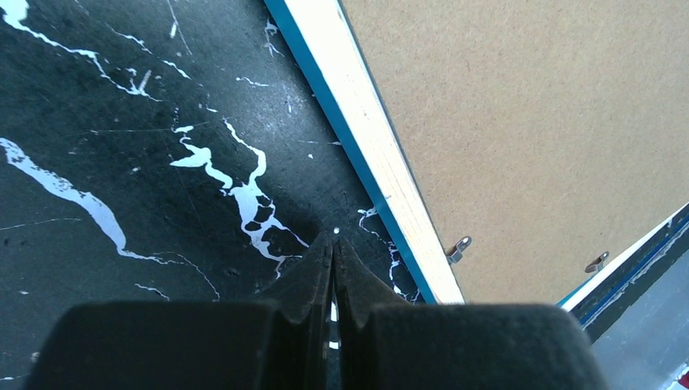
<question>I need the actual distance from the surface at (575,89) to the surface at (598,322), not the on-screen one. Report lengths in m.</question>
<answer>0.287 m.</answer>
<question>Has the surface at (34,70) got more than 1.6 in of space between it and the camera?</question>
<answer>Yes.</answer>
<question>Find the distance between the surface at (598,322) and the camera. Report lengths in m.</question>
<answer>0.348 m.</answer>
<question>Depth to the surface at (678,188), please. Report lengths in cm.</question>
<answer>25.8 cm.</answer>
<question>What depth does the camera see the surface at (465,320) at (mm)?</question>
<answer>33 mm.</answer>
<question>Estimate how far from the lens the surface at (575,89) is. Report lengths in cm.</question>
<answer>17.3 cm.</answer>
